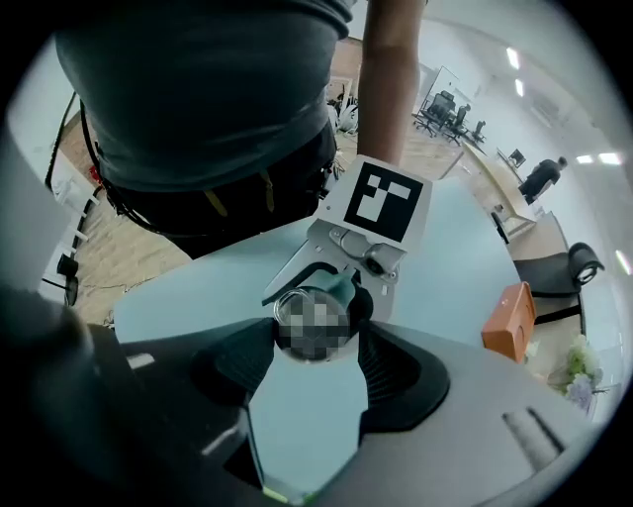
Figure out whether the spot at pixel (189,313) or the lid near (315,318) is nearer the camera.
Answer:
the lid near (315,318)
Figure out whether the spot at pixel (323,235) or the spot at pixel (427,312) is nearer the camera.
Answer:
the spot at pixel (323,235)
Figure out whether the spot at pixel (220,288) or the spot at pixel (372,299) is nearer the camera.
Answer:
the spot at pixel (372,299)
